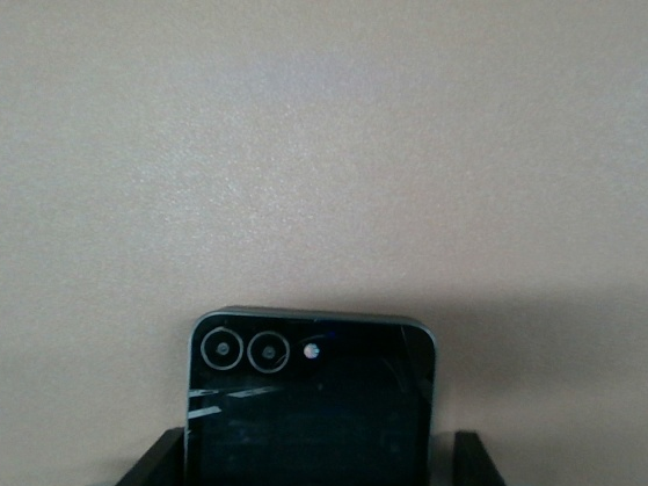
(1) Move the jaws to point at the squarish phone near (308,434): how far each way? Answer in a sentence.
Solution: The move is 0.3 centimetres to the left and 1.9 centimetres up.
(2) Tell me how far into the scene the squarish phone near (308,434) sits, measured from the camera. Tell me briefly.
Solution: Estimated at 12.9 centimetres.
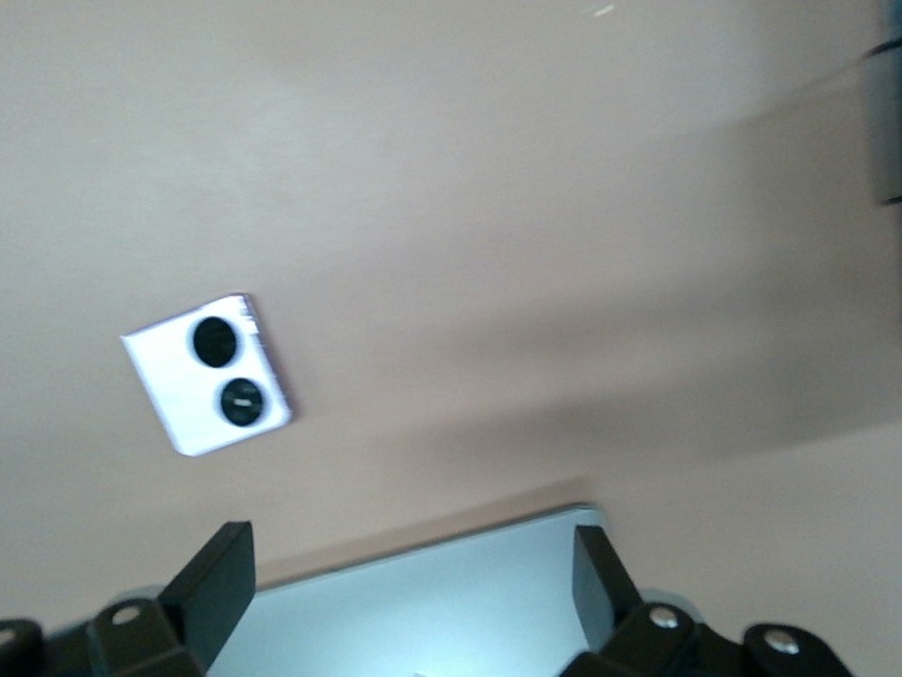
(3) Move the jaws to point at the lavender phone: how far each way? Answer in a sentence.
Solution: The move is 14.2 centimetres to the left and 1.7 centimetres up.
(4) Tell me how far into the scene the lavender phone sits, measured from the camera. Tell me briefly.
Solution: Estimated at 33.8 centimetres.
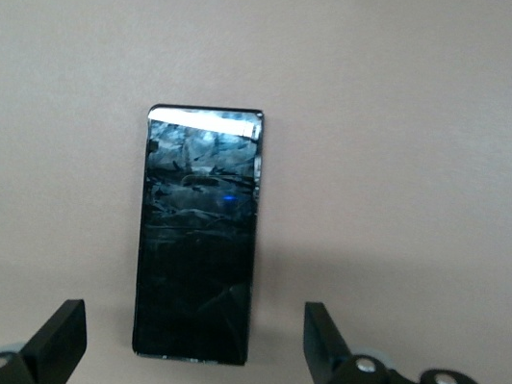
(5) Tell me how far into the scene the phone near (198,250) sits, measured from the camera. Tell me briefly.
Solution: Estimated at 22.4 centimetres.
